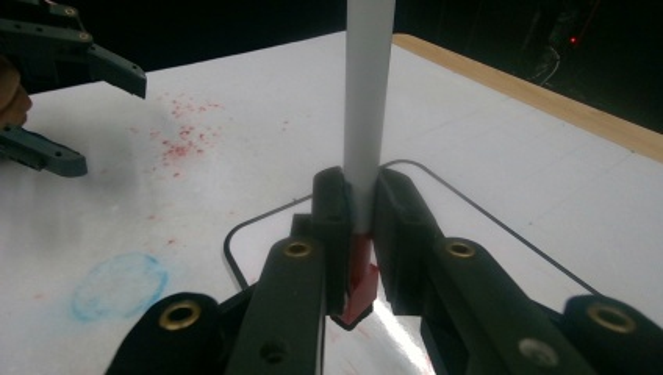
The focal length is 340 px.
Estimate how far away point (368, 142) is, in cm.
9.1
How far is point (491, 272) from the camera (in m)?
0.064
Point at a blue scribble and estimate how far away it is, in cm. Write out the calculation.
Location: (121, 288)
Opposite edges: (75, 291), (166, 280)
Size in pixels = sqrt((166 - 75)^2 + (291 - 280)^2) = 92 px
Physical size: about 4.9 cm
Distance from the camera = focal length * physical size / size in pixels = 340 * 4.9 / 92 = 18.1 cm
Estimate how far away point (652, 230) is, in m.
0.221
